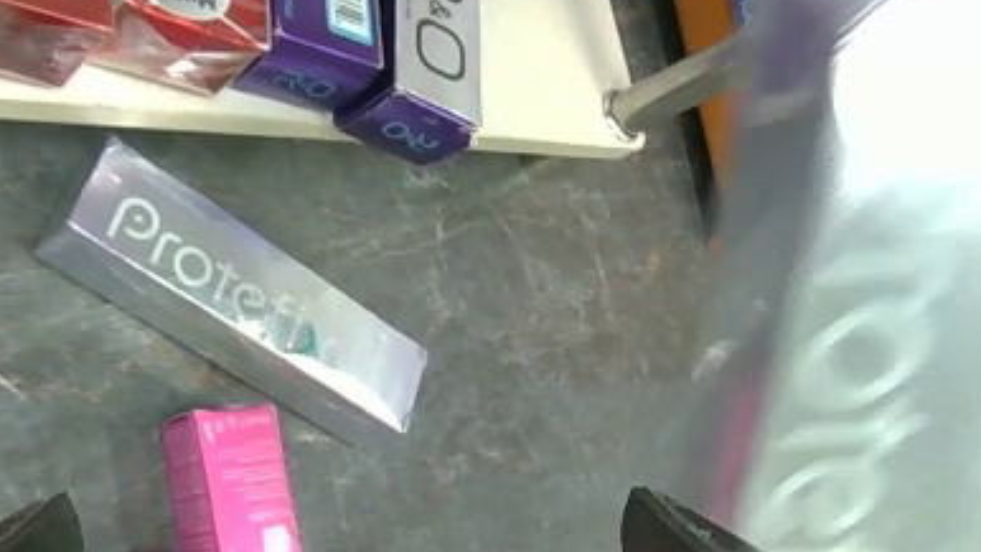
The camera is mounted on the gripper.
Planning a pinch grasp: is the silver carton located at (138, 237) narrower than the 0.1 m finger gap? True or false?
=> True.
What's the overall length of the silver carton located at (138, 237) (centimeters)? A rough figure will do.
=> Probably 17 cm.
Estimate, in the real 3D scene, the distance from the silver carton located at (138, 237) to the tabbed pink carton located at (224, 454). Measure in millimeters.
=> I'd say 88 mm.
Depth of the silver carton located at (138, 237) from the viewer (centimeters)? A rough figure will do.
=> Close to 37 cm.
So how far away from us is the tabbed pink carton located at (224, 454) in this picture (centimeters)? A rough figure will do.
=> About 38 cm.
